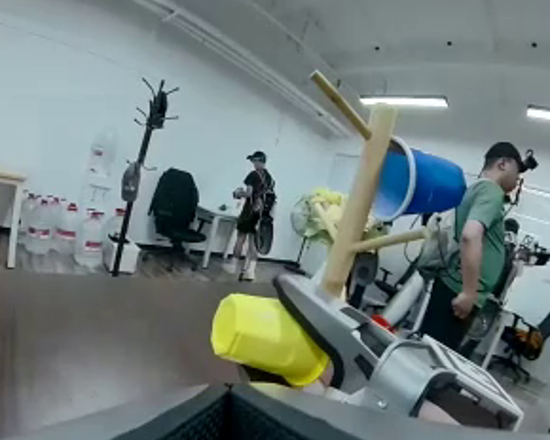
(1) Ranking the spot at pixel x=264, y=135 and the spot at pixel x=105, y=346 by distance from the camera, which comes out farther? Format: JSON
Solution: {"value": "spot at pixel x=264, y=135"}
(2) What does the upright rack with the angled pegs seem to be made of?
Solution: It seems to be made of light-coloured wood.
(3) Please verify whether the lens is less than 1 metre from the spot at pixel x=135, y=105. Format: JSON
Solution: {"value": false}
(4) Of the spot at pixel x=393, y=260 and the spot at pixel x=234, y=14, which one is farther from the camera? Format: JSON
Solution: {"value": "spot at pixel x=393, y=260"}
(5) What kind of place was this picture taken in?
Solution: It looks like an indoor office or workshop space with white walls, desks and chairs.
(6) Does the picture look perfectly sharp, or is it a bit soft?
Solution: It looks a bit soft, with fine details blurred.
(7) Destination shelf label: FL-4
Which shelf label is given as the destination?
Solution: The destination shelf label is FL-4.
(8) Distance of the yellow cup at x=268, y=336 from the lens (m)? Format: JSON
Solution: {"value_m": 0.20}
